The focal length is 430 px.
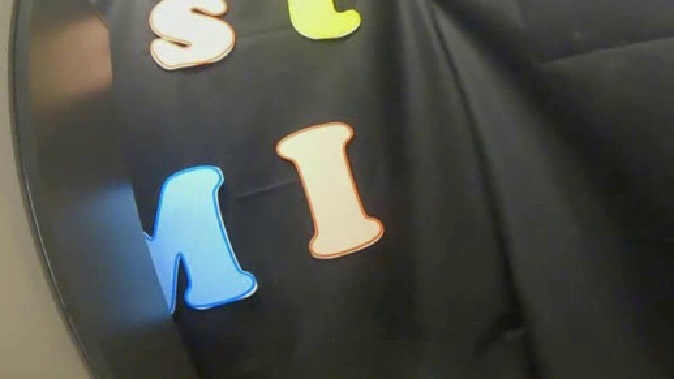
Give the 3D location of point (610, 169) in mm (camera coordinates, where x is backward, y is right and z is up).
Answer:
(-280, 216, 24)

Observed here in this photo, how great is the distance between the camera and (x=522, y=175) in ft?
1.154

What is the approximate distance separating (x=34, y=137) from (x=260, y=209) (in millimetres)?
266

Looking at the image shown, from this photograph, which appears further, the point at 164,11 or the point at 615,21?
the point at 164,11

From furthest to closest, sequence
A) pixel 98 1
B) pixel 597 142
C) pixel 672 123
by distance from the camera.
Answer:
pixel 98 1, pixel 597 142, pixel 672 123

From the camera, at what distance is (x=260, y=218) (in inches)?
15.90

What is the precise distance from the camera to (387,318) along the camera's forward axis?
41.9 cm

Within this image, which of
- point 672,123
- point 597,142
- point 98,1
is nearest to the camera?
point 672,123

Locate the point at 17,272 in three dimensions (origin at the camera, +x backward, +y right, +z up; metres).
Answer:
(-0.127, -0.129, -0.032)

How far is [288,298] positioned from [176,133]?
21.9cm

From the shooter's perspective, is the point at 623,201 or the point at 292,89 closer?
the point at 623,201

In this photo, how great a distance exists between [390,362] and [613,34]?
0.424 metres

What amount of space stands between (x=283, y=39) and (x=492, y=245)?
1.078 ft

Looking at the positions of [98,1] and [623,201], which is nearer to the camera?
[623,201]

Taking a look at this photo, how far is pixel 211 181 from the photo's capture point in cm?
39.2

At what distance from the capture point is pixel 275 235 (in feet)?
1.332

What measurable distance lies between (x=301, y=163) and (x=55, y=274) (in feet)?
0.957

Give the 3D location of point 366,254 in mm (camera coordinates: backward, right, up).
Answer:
(-422, 31, -76)

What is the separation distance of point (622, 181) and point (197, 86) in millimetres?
401

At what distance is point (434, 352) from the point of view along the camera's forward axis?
1.364 feet

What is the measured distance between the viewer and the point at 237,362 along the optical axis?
0.383m

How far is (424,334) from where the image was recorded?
419 millimetres

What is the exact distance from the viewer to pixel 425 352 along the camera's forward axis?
41.8 centimetres
